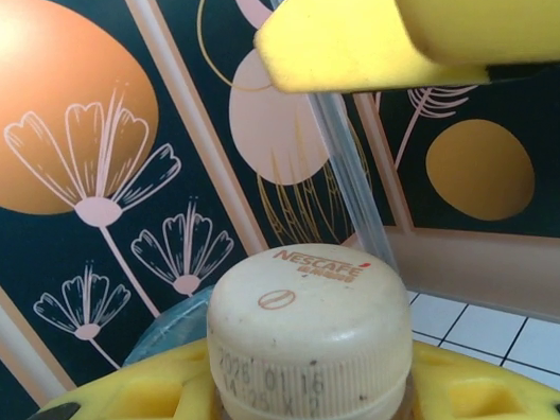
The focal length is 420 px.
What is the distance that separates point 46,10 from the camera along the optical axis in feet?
1.714

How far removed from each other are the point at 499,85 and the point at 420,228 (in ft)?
1.043

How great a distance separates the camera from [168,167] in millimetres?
628

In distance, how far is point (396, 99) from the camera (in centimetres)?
70.3

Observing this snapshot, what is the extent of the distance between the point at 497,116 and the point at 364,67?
1.933ft

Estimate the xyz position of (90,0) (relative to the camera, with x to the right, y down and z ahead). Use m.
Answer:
(-0.246, -0.273, 0.552)

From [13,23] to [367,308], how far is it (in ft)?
1.957

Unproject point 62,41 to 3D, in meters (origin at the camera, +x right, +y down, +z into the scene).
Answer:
(-0.273, -0.211, 0.534)

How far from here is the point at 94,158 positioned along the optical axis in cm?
56.5

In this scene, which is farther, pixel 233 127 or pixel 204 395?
pixel 233 127

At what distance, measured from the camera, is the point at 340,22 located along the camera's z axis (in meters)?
0.095

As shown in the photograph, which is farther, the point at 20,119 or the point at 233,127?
the point at 233,127

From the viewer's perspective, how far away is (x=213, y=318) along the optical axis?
6.6cm

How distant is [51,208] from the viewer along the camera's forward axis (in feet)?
1.760

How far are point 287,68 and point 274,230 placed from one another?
664 millimetres

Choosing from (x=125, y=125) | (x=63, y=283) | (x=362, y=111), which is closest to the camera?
(x=63, y=283)

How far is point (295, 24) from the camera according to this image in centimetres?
9.2

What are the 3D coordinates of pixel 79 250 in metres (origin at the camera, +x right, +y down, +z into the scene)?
(-0.261, 0.053, 0.558)

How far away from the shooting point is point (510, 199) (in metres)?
0.642

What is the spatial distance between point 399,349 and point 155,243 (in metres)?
0.596

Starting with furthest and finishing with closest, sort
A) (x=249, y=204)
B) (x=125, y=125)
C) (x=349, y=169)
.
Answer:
(x=349, y=169) → (x=249, y=204) → (x=125, y=125)

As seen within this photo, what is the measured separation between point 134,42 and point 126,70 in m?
0.041

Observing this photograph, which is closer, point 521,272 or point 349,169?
point 521,272
